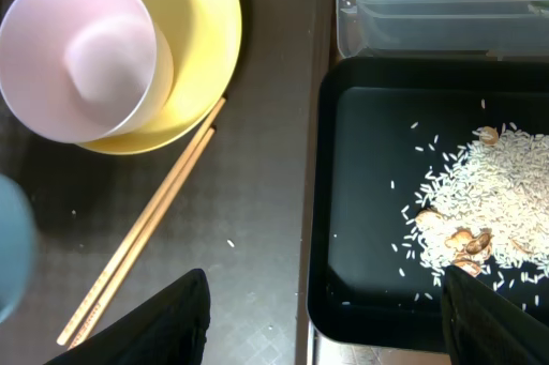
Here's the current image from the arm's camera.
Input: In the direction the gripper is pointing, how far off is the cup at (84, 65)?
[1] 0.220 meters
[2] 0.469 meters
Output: [1]
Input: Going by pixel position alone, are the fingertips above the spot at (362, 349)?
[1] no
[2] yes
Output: [2]
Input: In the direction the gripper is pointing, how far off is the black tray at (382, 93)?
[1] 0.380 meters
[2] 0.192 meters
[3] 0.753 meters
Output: [2]
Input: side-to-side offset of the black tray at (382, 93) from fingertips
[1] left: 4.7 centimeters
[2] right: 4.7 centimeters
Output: [2]
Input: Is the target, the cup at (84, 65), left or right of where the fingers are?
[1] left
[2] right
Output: [1]
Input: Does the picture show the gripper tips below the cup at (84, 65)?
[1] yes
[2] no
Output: [1]
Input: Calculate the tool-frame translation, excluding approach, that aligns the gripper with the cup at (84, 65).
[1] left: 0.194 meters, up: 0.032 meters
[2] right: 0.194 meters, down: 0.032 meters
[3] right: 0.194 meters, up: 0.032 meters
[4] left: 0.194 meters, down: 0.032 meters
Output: [1]
